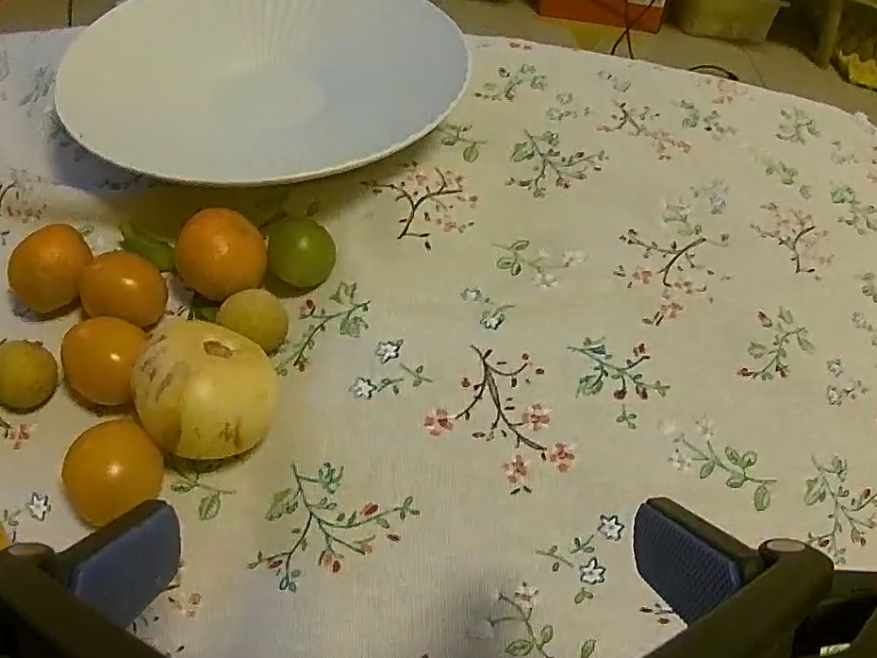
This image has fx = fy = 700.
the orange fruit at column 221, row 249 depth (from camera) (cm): 26
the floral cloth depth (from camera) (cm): 29
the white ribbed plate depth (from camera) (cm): 37
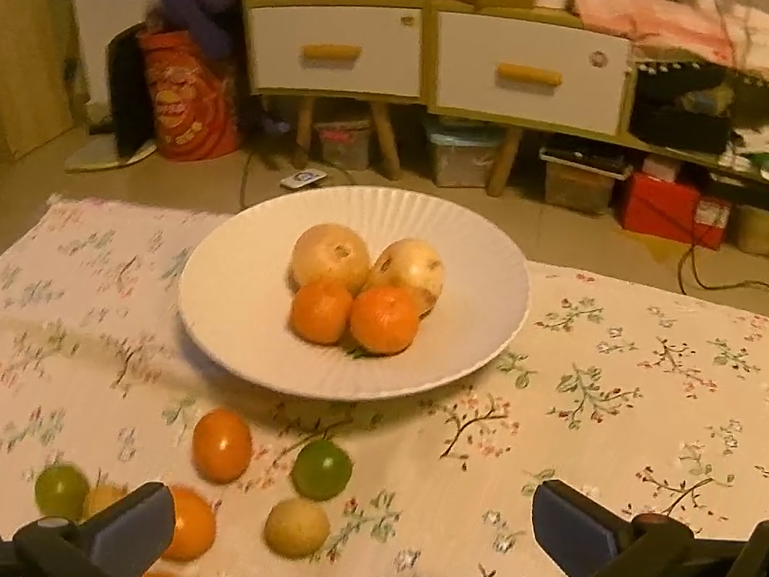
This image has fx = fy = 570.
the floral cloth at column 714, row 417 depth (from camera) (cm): 29
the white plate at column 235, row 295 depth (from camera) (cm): 35
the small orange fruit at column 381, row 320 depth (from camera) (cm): 31
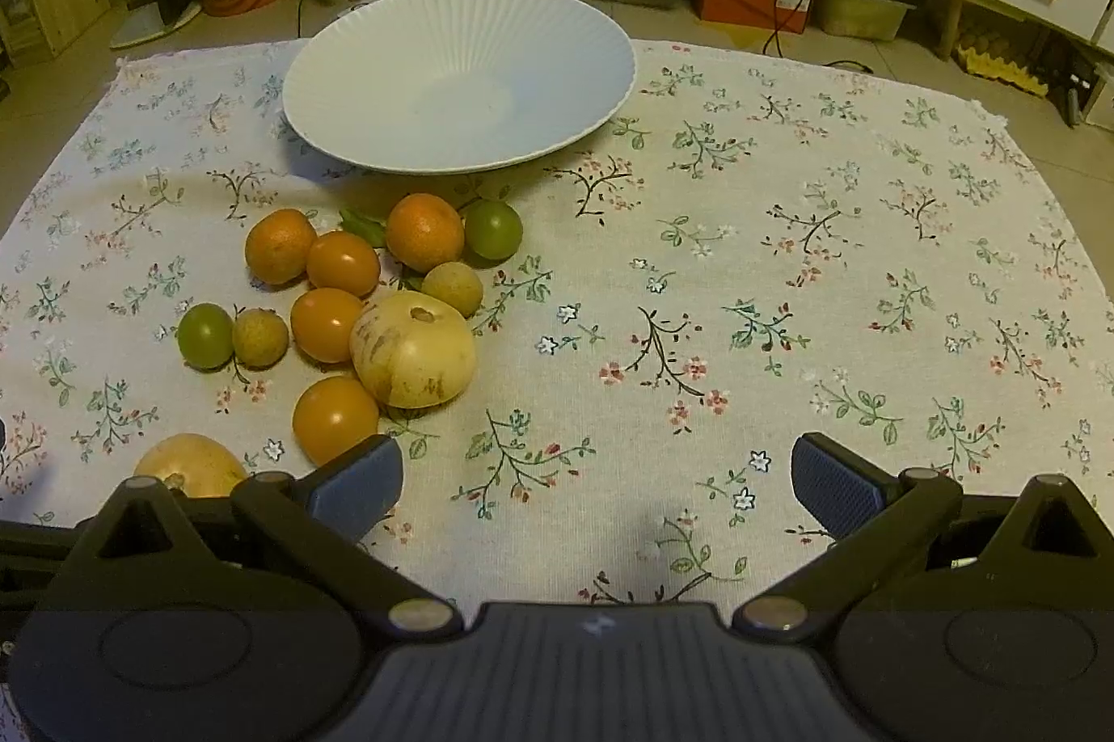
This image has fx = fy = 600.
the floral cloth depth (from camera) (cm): 29
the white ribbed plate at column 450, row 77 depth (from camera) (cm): 37
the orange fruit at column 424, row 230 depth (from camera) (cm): 26
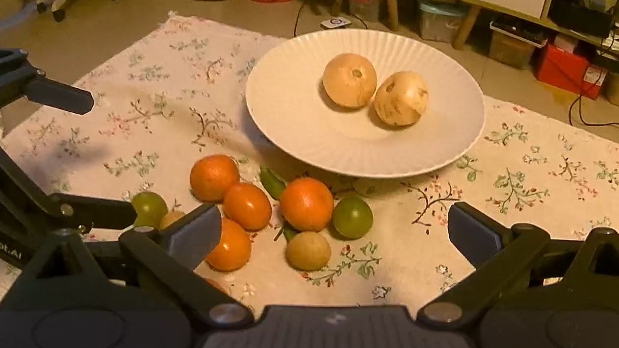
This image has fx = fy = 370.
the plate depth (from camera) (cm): 33
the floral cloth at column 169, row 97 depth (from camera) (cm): 33
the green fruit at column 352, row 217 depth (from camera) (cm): 24
